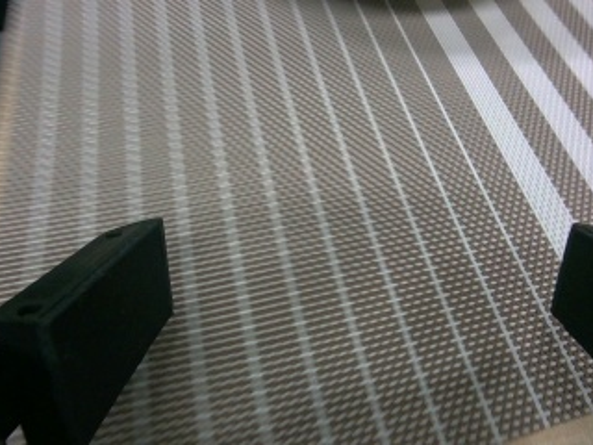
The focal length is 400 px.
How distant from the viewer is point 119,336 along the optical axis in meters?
0.07

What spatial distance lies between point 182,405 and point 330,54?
12.6 centimetres

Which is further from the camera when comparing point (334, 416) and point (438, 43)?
point (438, 43)

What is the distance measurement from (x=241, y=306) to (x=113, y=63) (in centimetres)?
10.4

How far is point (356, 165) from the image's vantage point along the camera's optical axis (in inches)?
5.02

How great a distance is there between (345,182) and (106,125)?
3.19 inches

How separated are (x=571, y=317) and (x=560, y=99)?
0.310 ft

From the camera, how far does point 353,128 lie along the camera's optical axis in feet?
0.44

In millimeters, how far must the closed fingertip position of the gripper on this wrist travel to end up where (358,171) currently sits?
28

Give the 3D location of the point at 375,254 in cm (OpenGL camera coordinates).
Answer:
(2.3, -0.9, -11.3)

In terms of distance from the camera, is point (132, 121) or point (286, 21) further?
point (286, 21)

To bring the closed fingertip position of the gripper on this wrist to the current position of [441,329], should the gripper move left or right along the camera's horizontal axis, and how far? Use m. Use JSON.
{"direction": "right", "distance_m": 0.021}

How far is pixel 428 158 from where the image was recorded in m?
0.13

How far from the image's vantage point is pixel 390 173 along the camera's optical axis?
12.6 cm

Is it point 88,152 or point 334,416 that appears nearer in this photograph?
point 334,416

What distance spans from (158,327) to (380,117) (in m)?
0.10

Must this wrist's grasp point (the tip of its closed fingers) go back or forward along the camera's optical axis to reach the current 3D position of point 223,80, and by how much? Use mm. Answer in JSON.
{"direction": "forward", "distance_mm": 33}

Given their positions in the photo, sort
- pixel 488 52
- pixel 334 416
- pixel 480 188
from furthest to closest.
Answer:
1. pixel 488 52
2. pixel 480 188
3. pixel 334 416

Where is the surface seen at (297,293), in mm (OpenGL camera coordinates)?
(0, -19, -109)

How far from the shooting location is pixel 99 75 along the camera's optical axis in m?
0.15

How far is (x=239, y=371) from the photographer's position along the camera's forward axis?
0.329 ft

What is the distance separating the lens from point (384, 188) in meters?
0.12

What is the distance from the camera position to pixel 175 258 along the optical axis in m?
0.12

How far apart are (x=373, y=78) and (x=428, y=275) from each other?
0.250 feet

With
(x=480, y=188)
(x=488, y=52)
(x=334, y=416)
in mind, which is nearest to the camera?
(x=334, y=416)

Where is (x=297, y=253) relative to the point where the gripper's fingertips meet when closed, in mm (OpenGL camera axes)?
(-17, -1, -2)

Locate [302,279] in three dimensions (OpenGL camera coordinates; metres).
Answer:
(0.002, -0.016, -0.111)
